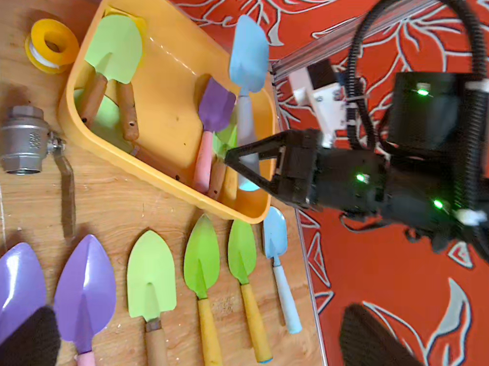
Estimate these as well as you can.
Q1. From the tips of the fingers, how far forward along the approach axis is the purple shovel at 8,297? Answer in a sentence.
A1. Depth-wise, along the approach, the purple shovel at 8,297 lies in front of the fingers by 15.5 cm.

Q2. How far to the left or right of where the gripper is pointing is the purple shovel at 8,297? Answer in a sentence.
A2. For the fingers to line up with the purple shovel at 8,297, the hand should shift 18.3 cm to the left.

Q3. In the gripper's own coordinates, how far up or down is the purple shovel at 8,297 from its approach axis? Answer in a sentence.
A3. For the arm to point straight at the purple shovel at 8,297, its up/down shift in the tool frame is 18.5 cm down.

